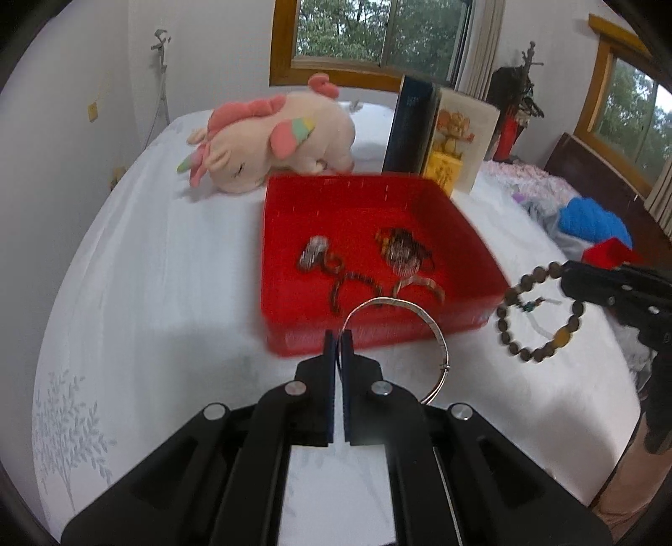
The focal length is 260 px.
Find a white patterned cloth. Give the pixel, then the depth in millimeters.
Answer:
[147,272], 280 millimeters

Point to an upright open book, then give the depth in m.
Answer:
(441, 134), 0.391 m

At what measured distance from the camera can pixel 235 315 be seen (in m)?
0.257

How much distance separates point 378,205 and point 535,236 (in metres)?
0.359

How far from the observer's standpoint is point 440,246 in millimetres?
350

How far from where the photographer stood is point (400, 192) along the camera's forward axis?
381 millimetres

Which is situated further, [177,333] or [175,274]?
[175,274]

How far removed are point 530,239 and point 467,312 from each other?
1.117 feet

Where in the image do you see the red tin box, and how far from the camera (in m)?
(378, 336), 0.226 m

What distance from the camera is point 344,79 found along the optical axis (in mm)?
1432

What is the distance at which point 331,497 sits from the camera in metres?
0.152

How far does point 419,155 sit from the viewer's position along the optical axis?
0.388 meters

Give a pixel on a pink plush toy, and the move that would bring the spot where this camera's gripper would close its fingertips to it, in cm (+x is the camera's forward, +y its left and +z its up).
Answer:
(273,138), offset (20.4, 9.4, 23.9)

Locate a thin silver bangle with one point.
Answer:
(424, 321)

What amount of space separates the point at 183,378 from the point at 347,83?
1948 millimetres

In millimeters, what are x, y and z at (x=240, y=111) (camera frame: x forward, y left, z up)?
(307, 144, 246)

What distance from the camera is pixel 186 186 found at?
16.43 inches

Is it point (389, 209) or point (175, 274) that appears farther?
point (389, 209)

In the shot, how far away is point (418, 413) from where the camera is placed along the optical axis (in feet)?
0.215

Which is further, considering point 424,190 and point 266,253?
point 424,190

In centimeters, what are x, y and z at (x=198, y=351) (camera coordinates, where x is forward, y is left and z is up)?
(22.4, 13.9, -7.6)

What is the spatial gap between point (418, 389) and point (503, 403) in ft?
0.341
